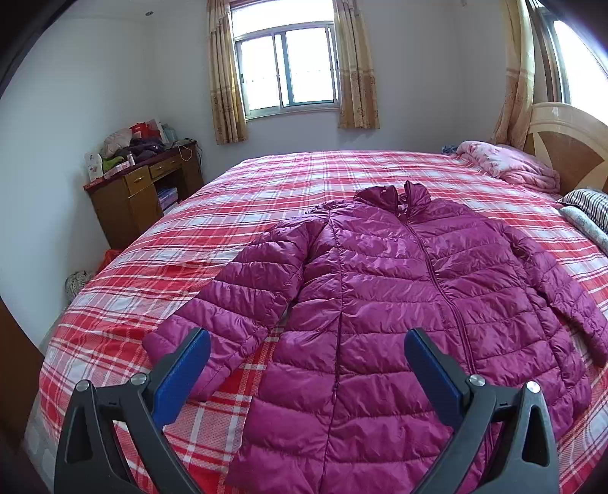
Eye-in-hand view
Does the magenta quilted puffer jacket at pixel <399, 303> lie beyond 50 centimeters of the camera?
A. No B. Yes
A.
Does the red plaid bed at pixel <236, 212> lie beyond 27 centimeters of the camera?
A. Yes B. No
A.
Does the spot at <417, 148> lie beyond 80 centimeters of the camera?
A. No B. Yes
B.
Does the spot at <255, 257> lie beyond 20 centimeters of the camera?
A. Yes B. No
A.
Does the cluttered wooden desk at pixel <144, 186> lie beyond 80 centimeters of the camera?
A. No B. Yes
B.
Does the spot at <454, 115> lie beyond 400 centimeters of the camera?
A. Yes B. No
B.
